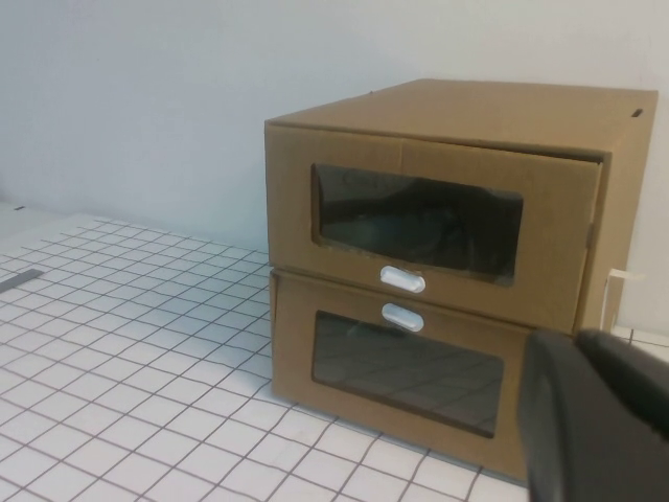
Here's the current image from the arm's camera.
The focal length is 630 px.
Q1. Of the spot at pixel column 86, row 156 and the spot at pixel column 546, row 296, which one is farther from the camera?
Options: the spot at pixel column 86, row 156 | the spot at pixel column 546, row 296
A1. the spot at pixel column 86, row 156

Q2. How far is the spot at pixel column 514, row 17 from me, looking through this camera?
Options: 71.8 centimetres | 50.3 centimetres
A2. 71.8 centimetres

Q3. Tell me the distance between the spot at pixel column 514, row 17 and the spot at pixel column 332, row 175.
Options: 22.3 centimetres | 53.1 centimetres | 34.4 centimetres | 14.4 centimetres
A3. 34.4 centimetres

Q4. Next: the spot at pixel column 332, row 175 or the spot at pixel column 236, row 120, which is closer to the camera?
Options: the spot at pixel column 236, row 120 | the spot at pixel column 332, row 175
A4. the spot at pixel column 332, row 175

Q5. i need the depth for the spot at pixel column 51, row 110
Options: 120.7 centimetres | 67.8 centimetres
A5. 120.7 centimetres

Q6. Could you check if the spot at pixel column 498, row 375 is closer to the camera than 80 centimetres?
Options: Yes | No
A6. Yes

